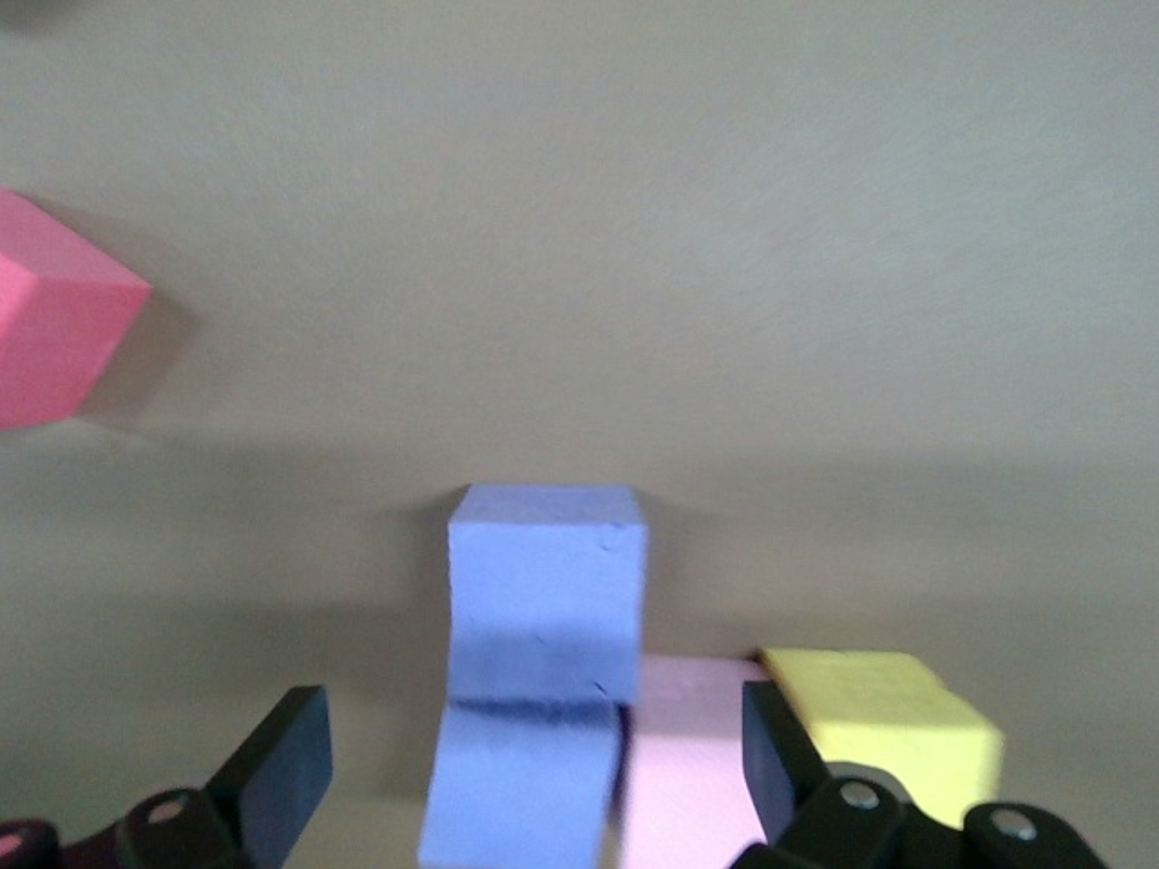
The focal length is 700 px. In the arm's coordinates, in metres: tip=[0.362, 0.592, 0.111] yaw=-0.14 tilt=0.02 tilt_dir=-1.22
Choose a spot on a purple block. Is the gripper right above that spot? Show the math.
Purple block: pixel (544, 614)
Spot straight below the gripper: (545, 603)
Gap right in the picture ≈ 0.000 m
Gap up in the picture ≈ -0.004 m
Picture right, in the arm's axes = (cos(yaw), sin(yaw)) = (cos(-0.14), sin(-0.14)) = (0.990, -0.140)
Picture up, in the arm's axes = (-sin(yaw), cos(yaw)) = (0.140, 0.990)
Move = gap right × picture right + gap up × picture up = 0.000 × (0.990, -0.140) + (-0.004) × (0.140, 0.990) = (-0.001, -0.004) m
New position = tip + move = (0.362, 0.592) + (-0.001, -0.004) = (0.361, 0.588) m
Length of the move = √((-0.001)² + (-0.004)²) = 0.004 m
Lined up (within 0.02 m)? 0.004 < 0.02, so yes
